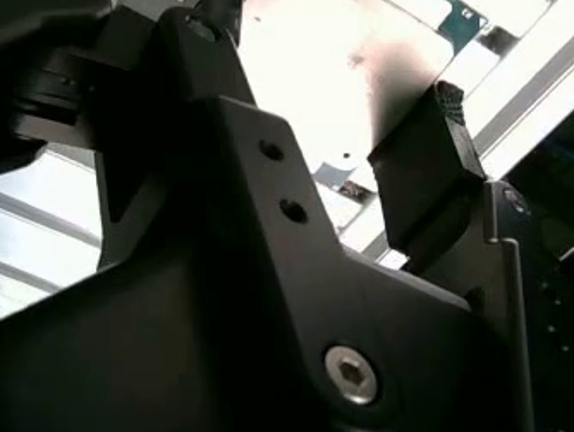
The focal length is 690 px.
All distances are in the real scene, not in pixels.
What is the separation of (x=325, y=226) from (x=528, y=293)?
0.112 ft

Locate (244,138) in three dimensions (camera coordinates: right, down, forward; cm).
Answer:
(-0.6, -1.0, 8.9)

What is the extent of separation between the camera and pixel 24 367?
61 mm

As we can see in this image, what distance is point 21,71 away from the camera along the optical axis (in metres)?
0.101

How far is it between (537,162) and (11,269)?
45.44 inches

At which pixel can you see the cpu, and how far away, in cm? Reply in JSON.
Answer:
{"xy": [370, 21], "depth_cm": 14.6}

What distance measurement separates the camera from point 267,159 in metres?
0.089

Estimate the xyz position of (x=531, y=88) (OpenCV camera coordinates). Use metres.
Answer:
(0.087, -0.045, 0.242)

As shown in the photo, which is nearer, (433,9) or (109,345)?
(109,345)

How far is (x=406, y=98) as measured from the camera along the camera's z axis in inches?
6.28

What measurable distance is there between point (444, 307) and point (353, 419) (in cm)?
3.6

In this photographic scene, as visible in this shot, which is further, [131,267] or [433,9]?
[433,9]

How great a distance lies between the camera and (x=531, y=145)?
256 mm

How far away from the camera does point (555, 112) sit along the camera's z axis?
0.247m

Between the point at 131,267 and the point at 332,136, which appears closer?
the point at 131,267

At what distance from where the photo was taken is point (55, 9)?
0.099m

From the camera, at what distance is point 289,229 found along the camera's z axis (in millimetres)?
81
